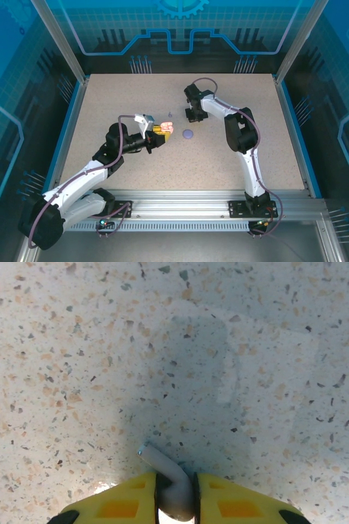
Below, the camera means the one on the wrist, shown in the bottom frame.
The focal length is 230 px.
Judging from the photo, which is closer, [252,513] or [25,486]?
[252,513]

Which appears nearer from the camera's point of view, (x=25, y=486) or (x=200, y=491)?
(x=200, y=491)

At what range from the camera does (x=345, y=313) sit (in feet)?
0.26

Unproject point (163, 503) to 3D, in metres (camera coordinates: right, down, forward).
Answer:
(-0.004, 0.042, 0.088)

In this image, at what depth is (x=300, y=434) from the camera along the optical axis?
88 millimetres

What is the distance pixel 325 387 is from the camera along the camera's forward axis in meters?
0.09

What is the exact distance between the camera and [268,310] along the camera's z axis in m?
0.08

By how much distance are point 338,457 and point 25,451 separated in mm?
124

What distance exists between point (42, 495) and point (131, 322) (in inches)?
3.18

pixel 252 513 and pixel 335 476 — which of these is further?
pixel 335 476

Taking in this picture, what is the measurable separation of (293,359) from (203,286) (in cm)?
4.1

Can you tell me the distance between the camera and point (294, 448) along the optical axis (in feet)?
0.29

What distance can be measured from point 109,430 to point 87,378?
21mm

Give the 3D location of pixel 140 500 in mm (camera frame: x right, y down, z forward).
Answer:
(-10, 32, 68)

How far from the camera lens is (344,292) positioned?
0.08 metres

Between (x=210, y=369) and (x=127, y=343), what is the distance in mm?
31

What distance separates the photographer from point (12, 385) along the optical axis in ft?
0.29

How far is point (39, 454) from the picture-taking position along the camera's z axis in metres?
0.09

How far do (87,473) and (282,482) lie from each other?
0.259ft

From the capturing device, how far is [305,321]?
81mm

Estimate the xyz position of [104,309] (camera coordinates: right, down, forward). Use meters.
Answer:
(-0.025, -0.030, 0.083)
